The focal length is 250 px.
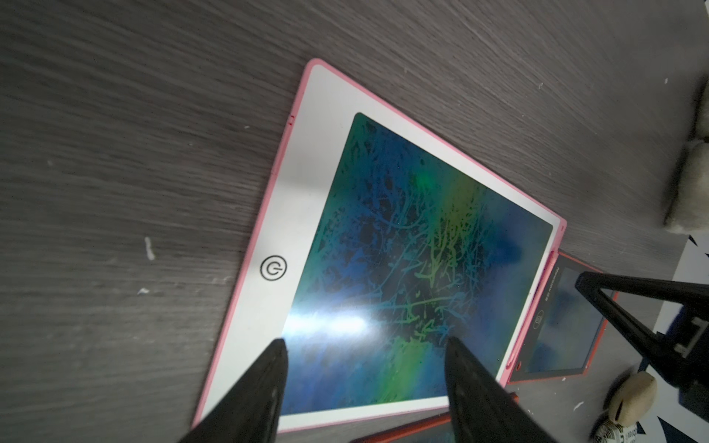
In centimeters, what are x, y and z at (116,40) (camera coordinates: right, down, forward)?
(-8.4, -5.7, 8.6)

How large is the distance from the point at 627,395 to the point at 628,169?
428 mm

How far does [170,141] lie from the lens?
98 mm

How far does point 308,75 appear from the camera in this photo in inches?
4.55

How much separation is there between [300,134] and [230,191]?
1.59 inches

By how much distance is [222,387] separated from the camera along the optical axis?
12.6cm

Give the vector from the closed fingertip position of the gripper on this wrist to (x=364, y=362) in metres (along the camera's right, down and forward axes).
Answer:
(0.004, 0.042, 0.071)

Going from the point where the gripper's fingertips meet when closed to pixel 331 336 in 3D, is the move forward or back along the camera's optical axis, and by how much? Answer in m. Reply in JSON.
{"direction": "forward", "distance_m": 0.054}

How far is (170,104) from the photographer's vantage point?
9.6 centimetres

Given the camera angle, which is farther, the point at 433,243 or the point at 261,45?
the point at 433,243

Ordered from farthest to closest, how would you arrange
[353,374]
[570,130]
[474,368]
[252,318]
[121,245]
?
[570,130], [353,374], [252,318], [121,245], [474,368]

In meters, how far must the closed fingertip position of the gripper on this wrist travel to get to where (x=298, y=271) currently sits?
0.05

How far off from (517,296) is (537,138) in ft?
0.45

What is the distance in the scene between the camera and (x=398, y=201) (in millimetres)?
152

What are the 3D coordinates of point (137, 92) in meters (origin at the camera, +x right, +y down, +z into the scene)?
(-0.081, -0.042, 0.091)

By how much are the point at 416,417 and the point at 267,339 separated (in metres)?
0.16

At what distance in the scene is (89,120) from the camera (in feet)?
0.28

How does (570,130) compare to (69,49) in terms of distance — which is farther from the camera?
(570,130)

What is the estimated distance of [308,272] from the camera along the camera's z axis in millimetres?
135

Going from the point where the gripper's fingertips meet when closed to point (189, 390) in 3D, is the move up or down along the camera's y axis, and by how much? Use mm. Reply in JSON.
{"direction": "down", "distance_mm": 29}

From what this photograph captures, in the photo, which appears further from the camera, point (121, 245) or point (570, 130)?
point (570, 130)

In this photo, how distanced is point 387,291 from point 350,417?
0.288 ft

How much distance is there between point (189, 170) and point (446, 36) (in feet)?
0.51

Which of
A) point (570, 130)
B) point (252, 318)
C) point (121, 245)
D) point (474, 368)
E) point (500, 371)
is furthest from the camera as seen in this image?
point (500, 371)

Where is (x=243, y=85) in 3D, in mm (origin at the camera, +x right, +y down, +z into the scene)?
(-49, -52, 106)

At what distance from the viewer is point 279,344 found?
90 mm

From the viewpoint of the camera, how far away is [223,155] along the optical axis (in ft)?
0.35
